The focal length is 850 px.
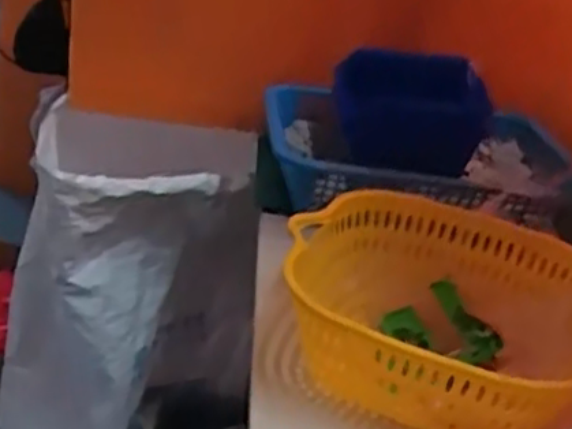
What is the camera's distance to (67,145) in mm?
816

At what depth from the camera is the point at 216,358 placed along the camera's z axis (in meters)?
1.060

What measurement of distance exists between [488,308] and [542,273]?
47 millimetres

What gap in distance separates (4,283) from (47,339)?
51.7 centimetres

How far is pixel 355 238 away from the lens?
2.094ft

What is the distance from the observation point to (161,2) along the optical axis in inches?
30.37

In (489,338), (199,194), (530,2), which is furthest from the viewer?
(530,2)

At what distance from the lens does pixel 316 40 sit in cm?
91.6

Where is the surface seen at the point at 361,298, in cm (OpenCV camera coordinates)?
(5.4, 6.1, 62.2)

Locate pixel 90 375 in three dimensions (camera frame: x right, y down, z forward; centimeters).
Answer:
(-21.8, 17.9, 93.4)

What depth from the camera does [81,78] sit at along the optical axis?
96.0 centimetres

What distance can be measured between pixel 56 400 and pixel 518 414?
67.4 centimetres

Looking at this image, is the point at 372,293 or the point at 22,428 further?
the point at 22,428

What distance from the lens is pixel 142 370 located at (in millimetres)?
953

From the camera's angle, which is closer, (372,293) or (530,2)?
(372,293)

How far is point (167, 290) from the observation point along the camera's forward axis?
3.253 ft

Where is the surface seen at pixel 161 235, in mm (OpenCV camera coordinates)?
(-138, 23, 930)

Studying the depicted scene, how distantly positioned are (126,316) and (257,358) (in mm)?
381

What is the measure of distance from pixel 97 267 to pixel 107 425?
0.223m

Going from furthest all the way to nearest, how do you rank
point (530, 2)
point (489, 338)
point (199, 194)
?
point (530, 2), point (199, 194), point (489, 338)

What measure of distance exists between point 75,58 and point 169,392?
16.13 inches

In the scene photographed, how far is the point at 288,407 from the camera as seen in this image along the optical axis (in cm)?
52.0

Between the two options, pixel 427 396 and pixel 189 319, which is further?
pixel 189 319
